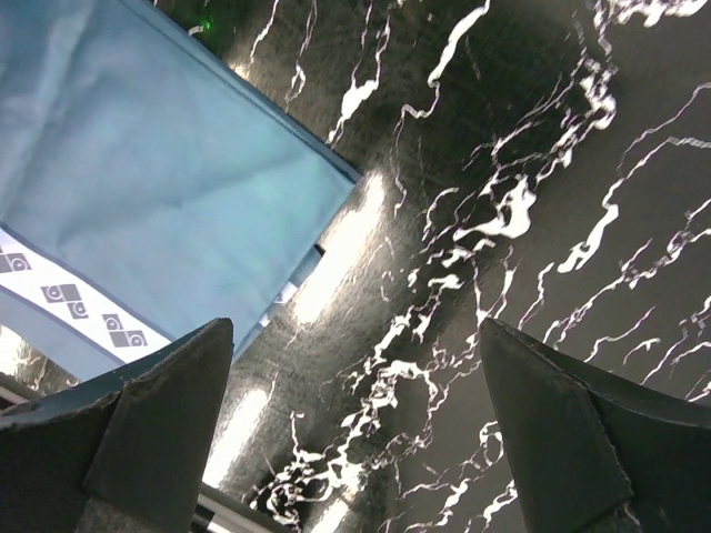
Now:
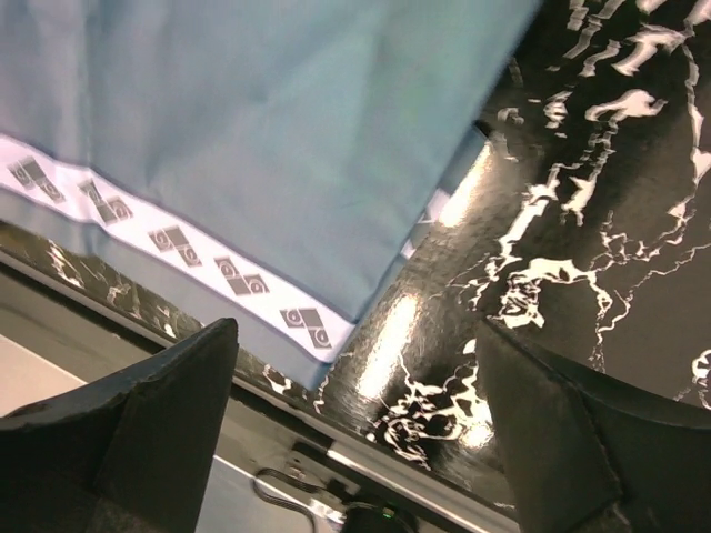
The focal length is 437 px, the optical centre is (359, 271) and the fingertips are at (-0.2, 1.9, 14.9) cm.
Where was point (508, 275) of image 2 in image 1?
[377, 371]
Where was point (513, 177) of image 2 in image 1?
[386, 310]
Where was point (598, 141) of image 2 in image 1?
[432, 297]
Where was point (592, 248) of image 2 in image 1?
[427, 356]
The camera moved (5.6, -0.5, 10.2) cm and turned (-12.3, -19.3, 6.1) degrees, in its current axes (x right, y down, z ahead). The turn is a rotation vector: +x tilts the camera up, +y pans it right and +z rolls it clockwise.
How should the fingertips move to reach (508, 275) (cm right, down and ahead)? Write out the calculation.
Same point in image 1: (377, 371)
Lens distortion: small
Corrected for the turn = (377, 371) rotated by (12.3, 19.3, -6.1) degrees = (537, 268)
Shift in x = 537 - 508 = 29 px
Pixels from centre = 537 - 359 = 178 px
Depth = (focal length · move right - pixels from centre · move ahead) / shift = (437 · 5.6 - 178 · 10.2) / 29 = (2447.2 - 1815.6) / 29 = 631.6 / 29 = 21.8 cm
Right of the camera = (x - centre x) · depth / focal length = (508 - 359) · 21.8 / 437 = 7.4 cm
Down from the camera = (y - centre y) · depth / focal length = (275 - 271) · 21.8 / 437 = 0.2 cm
Offset = (right, down, depth) - fingertips = (7.4, 0.2, 21.8) - (-0.2, 1.9, 14.9) = (7.6, -1.7, 6.9) cm
Between the fingers? no
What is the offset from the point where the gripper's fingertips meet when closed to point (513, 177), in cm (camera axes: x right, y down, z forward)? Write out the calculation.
Same point in image 1: (386, 310)
Lens distortion: small
Corrected for the turn = (386, 310) rotated by (12.3, 19.3, -6.1) degrees = (543, 203)
Shift in x = 543 - 513 = 30 px
Pixels from centre = 543 - 359 = 184 px
Depth = (focal length · move right - pixels from centre · move ahead) / shift = (437 · 5.6 - 184 · 10.2) / 30 = (2447.2 - 1876.8) / 30 = 570.4 / 30 = 19.0 cm
Right of the camera = (x - centre x) · depth / focal length = (513 - 359) · 19.0 / 437 = 6.7 cm
Down from the camera = (y - centre y) · depth / focal length = (177 - 271) · 19.0 / 437 = -4.1 cm
Offset = (right, down, depth) - fingertips = (6.7, -4.1, 19.0) - (-0.2, 1.9, 14.9) = (6.9, -6.0, 4.1) cm
Between the fingers? no
